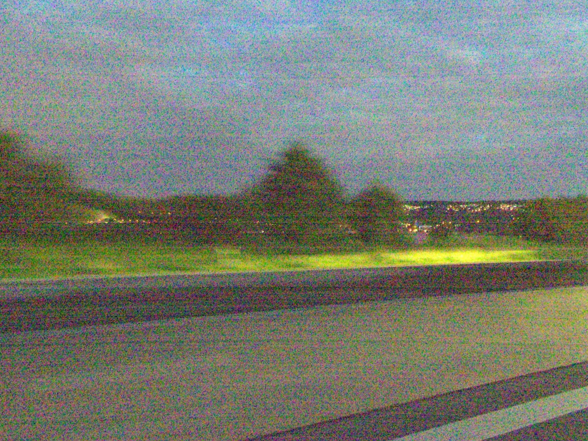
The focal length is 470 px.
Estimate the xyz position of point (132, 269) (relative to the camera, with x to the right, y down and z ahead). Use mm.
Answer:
(-7644, 2219, 21996)

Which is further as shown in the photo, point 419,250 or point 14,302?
point 419,250

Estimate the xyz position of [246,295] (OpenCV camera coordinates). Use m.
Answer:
(-0.64, 0.96, 6.20)

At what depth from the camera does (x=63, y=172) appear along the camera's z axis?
81.0 ft

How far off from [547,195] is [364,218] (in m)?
24.6

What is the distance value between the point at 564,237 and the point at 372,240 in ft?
78.4

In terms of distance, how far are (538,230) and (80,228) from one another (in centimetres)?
4167

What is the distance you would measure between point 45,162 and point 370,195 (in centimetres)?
2151

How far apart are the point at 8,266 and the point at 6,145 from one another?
263 inches

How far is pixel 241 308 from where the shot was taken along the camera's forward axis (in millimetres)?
5697

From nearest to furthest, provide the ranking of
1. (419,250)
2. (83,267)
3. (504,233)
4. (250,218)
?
(83,267), (250,218), (419,250), (504,233)

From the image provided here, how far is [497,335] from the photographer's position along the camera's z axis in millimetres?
4841

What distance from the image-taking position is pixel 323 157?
34.4 meters

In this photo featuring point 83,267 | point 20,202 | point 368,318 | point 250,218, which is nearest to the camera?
point 368,318

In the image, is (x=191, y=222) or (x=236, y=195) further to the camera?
(x=236, y=195)

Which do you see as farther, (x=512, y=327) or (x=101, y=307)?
(x=101, y=307)

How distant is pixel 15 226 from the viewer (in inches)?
913

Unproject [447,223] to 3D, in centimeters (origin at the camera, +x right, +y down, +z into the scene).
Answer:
(1273, 21, 3888)

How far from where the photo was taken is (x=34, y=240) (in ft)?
77.4

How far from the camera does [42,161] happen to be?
2438 centimetres

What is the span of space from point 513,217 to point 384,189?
18.7 metres

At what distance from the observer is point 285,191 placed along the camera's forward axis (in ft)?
103

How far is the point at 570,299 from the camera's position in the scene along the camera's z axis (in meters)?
5.61
